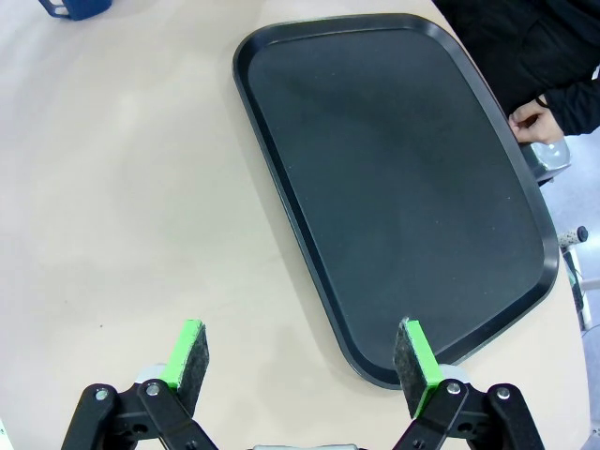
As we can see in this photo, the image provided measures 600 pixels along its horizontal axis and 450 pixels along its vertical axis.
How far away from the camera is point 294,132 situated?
274 mm

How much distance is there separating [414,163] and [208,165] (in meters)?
0.178

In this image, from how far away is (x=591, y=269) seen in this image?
1370mm

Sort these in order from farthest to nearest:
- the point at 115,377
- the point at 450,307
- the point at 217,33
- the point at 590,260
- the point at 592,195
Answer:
the point at 592,195, the point at 590,260, the point at 217,33, the point at 450,307, the point at 115,377

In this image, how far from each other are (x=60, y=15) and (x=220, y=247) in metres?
0.349

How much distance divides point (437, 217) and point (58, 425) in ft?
1.223

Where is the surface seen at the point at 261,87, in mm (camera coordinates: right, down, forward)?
(-36, -128, 278)

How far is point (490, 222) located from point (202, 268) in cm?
26.2

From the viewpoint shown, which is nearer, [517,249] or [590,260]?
[517,249]

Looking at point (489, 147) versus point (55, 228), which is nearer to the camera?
point (55, 228)

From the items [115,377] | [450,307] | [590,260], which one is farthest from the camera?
[590,260]

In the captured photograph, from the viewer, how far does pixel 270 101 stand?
0.277 meters

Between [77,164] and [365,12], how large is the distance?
1.116 ft

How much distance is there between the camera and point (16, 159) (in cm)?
22.9

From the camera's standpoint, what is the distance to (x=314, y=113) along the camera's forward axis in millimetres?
281

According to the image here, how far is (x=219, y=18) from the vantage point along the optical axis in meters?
0.293

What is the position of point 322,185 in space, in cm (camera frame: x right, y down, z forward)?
(1.6, -3.8, 26.8)

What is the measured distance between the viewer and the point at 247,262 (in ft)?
0.814

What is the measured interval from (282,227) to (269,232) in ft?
0.035

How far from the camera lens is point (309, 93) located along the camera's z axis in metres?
0.285

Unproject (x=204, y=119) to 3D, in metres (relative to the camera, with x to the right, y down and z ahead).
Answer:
(-0.082, -0.095, 0.267)

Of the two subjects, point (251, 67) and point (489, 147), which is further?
point (489, 147)

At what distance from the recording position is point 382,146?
0.285 m
